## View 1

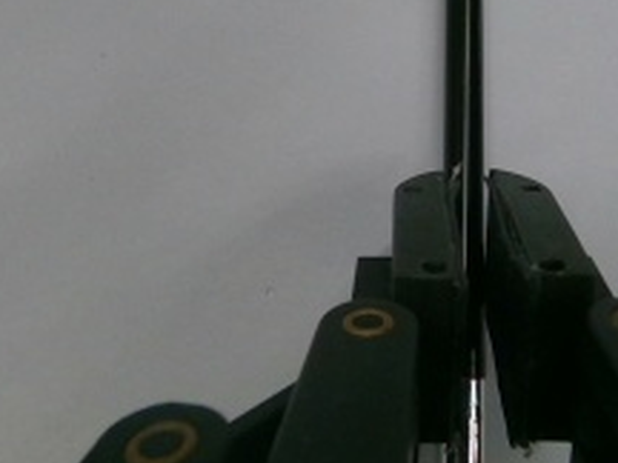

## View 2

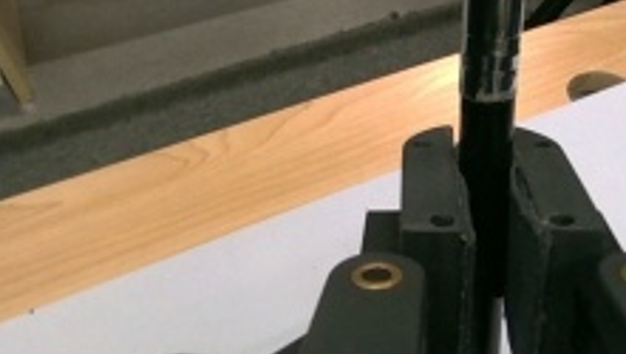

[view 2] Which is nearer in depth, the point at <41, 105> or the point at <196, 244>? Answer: point at <196, 244>
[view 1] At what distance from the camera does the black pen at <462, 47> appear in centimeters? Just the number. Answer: 11.7
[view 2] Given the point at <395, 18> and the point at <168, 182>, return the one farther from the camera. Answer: point at <395, 18>
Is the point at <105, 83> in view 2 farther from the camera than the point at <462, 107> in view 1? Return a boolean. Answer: true
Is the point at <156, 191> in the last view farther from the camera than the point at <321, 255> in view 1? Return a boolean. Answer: true
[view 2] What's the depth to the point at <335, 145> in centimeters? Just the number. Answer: 37.1
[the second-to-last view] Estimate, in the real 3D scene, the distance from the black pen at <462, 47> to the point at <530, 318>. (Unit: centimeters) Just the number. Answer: 6.5
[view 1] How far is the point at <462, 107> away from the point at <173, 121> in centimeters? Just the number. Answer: 5.5
